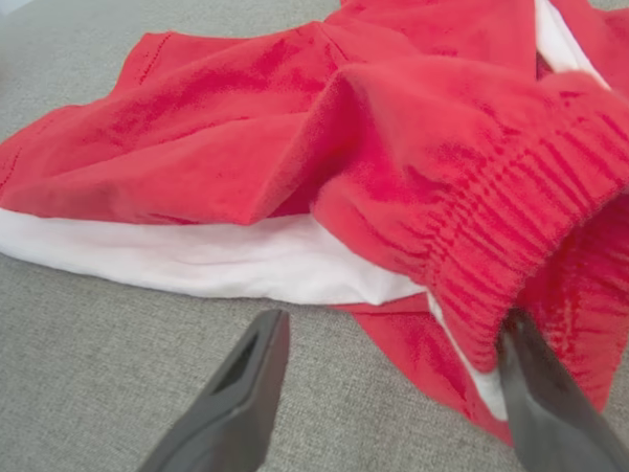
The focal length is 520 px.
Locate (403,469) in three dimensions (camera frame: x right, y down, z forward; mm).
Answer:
(24, 63, 134)

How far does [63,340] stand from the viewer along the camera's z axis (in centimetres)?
21.0

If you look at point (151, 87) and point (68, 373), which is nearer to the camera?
point (68, 373)

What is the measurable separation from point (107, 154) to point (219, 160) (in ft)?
0.301

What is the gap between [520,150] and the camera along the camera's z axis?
0.084 m

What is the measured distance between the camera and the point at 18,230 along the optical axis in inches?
9.61

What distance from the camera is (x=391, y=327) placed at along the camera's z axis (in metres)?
0.155

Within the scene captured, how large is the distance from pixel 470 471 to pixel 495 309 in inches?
2.60

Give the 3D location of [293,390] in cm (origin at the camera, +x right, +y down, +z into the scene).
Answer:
(-0.6, 4.8, 16.0)

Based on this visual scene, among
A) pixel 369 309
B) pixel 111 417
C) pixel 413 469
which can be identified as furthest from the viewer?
pixel 111 417

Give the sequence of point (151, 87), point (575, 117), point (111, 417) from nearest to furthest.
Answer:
point (575, 117), point (111, 417), point (151, 87)

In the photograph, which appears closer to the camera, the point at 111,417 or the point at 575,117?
the point at 575,117

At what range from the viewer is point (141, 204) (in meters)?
0.205

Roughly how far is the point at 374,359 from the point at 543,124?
94 mm

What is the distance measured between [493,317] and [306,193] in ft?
0.288

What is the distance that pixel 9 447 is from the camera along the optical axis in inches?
7.62

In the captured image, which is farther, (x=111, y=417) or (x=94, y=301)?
(x=94, y=301)

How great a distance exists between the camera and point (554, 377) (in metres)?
0.076

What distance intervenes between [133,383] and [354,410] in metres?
0.081

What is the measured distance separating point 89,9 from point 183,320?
0.363 metres

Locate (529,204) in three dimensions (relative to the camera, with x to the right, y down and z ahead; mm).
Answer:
(35, -5, 80)

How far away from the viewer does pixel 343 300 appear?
167 mm

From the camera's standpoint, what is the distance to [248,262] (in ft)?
0.615
